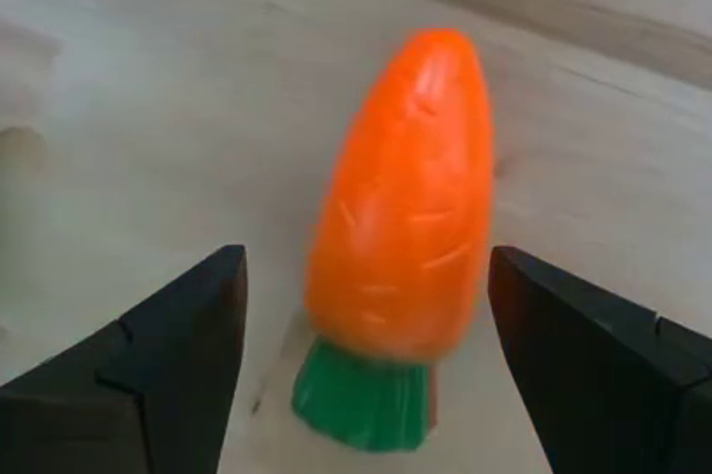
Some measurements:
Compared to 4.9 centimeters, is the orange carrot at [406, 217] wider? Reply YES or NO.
NO

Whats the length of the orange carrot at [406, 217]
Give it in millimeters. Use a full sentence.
The estimate for the length of the orange carrot at [406, 217] is 86 millimeters.

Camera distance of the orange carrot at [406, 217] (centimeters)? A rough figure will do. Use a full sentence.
From the lens, the orange carrot at [406, 217] is about 10 centimeters away.

